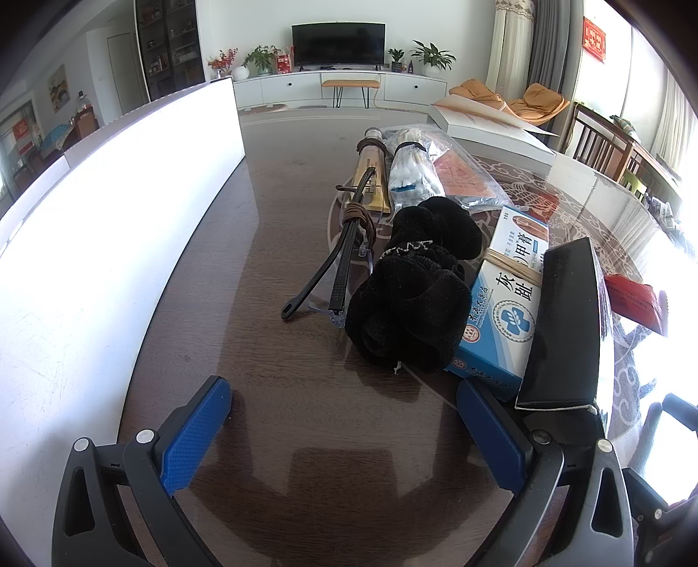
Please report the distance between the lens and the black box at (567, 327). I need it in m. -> 0.077 metres.
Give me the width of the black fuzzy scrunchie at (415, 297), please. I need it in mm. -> Somewhere near 35 millimetres.
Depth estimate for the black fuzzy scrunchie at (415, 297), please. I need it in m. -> 0.085 metres or so.
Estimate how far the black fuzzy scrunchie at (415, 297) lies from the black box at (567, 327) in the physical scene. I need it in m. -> Looks like 0.067 metres.
